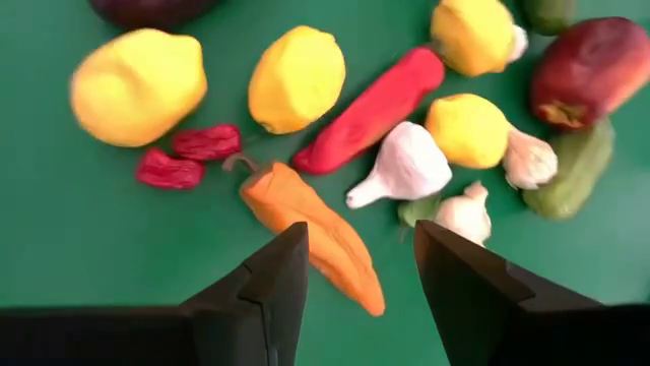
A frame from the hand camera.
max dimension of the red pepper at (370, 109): 12.5cm
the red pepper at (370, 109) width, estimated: 3.1cm
